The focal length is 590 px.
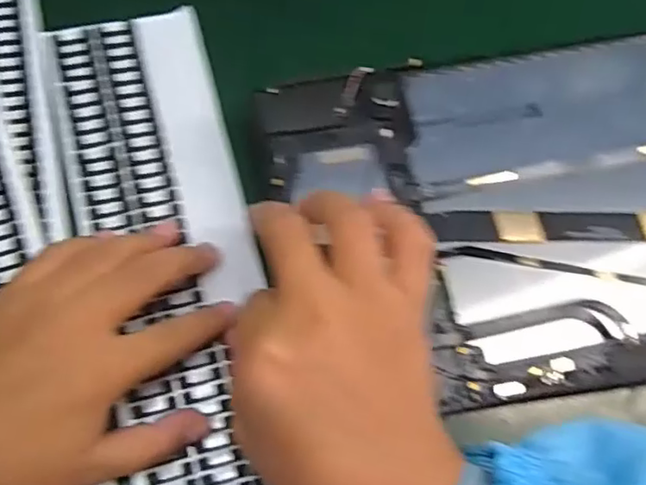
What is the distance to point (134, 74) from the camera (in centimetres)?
29.1

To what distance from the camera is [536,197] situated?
269 mm

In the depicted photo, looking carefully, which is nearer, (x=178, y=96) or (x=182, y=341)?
(x=182, y=341)

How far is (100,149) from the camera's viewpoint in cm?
27.1

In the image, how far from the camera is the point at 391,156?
26.5 cm

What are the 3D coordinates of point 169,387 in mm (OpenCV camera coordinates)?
(-65, 61, 236)

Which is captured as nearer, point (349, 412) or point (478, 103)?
point (349, 412)

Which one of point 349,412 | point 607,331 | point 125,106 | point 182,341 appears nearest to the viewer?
point 349,412

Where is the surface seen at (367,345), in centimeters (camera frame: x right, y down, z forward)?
(1.4, 3.3, 18.7)

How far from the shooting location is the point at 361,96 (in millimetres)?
271

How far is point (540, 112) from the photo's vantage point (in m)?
0.29

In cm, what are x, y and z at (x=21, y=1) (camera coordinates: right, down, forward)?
(-14.7, -11.5, 29.5)

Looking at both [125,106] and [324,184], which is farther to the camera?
[125,106]

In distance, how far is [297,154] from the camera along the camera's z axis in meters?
0.26

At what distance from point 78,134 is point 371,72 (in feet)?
0.44

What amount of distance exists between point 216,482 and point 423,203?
14.4 centimetres

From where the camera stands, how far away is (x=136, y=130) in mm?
279

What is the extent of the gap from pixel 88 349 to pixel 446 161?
0.17 meters

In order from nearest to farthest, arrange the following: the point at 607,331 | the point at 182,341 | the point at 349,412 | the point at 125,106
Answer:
1. the point at 349,412
2. the point at 182,341
3. the point at 607,331
4. the point at 125,106

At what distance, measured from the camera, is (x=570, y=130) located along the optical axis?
11.26 inches

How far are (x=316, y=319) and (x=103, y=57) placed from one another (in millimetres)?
184

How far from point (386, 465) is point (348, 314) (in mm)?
49
